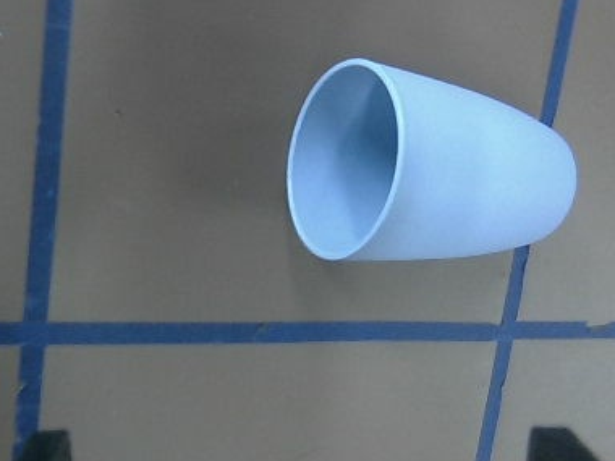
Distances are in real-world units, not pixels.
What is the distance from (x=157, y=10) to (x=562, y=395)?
290 millimetres

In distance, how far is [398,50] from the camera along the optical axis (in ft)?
1.03

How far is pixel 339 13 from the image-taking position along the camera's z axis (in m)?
0.30

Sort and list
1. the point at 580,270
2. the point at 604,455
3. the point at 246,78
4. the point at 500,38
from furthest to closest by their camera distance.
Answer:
the point at 604,455 → the point at 580,270 → the point at 500,38 → the point at 246,78

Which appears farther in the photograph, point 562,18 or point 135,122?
point 562,18

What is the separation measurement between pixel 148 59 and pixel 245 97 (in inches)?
1.58

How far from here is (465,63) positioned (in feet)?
1.10

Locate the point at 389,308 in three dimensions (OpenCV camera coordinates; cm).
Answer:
(3.6, 3.4, 33.3)

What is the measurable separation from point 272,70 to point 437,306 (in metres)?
0.14

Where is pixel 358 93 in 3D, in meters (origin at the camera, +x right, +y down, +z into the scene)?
(0.020, -0.054, 0.303)

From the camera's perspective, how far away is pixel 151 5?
0.26m

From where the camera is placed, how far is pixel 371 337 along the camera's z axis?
331 mm

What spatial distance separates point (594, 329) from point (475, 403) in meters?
0.09

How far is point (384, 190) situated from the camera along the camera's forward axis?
31.9 centimetres

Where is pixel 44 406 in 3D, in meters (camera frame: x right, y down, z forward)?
(-0.093, 0.063, 0.257)

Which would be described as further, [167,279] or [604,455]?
[604,455]

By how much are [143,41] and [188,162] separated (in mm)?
45

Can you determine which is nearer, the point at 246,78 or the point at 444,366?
the point at 246,78

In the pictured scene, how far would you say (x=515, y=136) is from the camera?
296mm

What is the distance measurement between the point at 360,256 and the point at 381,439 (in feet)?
0.35

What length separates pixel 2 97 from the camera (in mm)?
235

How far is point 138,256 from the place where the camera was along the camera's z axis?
0.27m

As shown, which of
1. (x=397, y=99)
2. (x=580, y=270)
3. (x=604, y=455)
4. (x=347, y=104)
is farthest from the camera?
(x=604, y=455)
